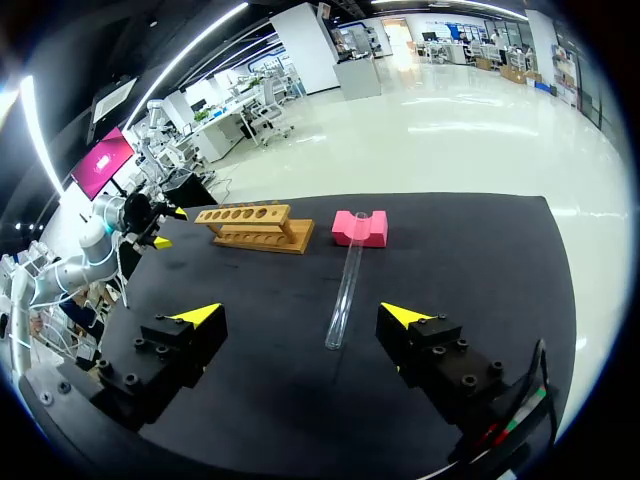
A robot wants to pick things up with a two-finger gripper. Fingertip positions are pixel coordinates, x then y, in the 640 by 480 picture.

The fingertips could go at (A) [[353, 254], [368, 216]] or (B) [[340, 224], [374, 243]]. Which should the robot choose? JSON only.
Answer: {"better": "A", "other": "finger_hits_object"}

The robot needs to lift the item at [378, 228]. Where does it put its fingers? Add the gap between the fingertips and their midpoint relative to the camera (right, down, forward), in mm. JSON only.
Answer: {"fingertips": [[358, 254], [367, 216]], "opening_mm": 76, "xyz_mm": [89, 2, 326]}

